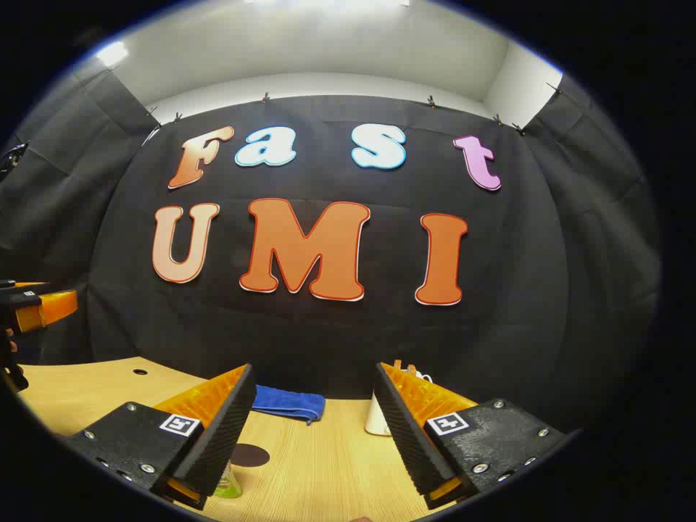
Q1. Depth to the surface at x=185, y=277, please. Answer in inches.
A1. Close to 22.7 inches.

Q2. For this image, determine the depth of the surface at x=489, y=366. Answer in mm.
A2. Close to 596 millimetres.

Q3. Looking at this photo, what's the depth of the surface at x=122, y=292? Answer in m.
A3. It's roughly 0.495 metres from the lens.

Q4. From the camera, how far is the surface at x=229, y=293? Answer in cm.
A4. About 58.8 centimetres.

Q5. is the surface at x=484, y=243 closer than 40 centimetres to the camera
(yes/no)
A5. No

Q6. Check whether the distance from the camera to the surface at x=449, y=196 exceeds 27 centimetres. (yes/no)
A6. Yes

